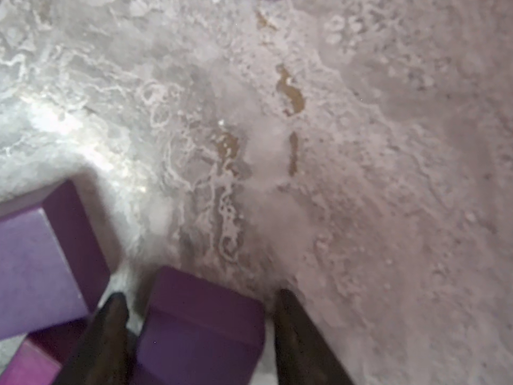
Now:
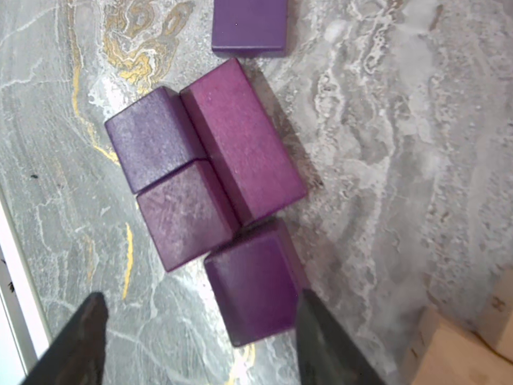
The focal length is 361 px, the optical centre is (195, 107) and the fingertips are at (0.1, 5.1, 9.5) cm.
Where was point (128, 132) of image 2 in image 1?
out of view
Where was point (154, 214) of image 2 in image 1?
out of view
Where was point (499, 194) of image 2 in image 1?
[446, 361]
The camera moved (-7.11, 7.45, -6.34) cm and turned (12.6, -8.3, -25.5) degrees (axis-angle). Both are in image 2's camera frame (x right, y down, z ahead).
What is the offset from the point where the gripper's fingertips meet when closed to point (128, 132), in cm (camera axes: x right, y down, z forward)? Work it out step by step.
Match in image 1: out of view, so can't triangulate
Depth by eye ~ 14.5 cm
Right of the camera = (x - centre x) * depth / focal length = (128 - 195) * 14.5 / 361 = -2.7 cm
Down from the camera = (y - centre y) * depth / focal length = (132 - 107) * 14.5 / 361 = 1.0 cm
Offset = (right, down, depth) - fingertips = (-2.7, 1.0, 14.5) - (0.1, 5.1, 9.5) = (-2.8, -4.1, 5.0) cm
Is that point where the fingertips would close? no
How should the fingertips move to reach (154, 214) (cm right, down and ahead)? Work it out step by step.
Match in image 1: out of view, so can't triangulate
Depth by eye ~ 13.9 cm
Right of the camera ~ -1.6 cm
Down from the camera ~ 3.9 cm
Offset = (right, down, depth) - fingertips = (-1.6, 3.9, 13.9) - (0.1, 5.1, 9.5) = (-1.7, -1.2, 4.4) cm
Is that point where the fingertips would close? no
